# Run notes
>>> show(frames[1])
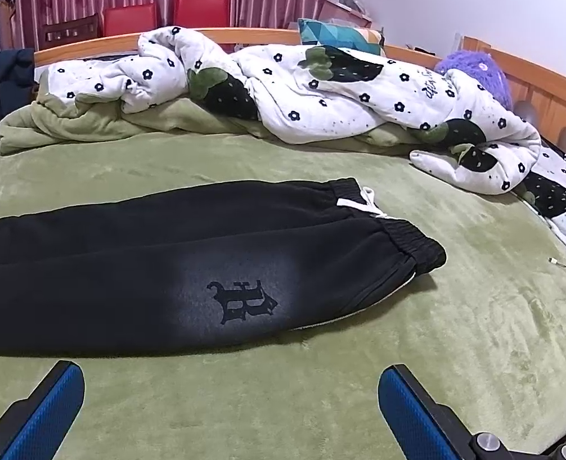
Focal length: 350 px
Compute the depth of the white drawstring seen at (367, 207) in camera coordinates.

approximately 53 cm

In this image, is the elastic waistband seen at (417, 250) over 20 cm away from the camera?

yes

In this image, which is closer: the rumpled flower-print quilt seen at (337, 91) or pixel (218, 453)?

pixel (218, 453)

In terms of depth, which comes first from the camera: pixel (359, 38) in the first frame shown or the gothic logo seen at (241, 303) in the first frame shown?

the gothic logo seen at (241, 303) in the first frame shown

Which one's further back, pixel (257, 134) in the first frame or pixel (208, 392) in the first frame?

pixel (257, 134) in the first frame

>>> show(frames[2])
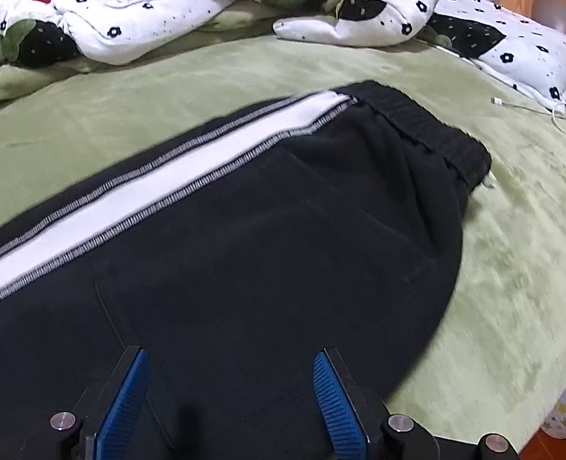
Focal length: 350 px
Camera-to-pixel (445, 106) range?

approximately 40 cm

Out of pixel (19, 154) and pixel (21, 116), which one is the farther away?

pixel (21, 116)

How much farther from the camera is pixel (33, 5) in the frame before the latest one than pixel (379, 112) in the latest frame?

130 cm

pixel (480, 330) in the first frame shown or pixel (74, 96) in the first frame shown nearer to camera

pixel (480, 330) in the first frame shown

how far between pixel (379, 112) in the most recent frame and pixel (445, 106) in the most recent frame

approximately 21 cm

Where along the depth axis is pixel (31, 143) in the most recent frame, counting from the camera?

approximately 38 cm

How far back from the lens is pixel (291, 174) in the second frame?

approximately 25 cm

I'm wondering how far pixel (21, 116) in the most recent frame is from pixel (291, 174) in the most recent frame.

approximately 54 cm

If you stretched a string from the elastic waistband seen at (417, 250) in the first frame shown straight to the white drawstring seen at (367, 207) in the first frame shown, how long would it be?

approximately 13 cm

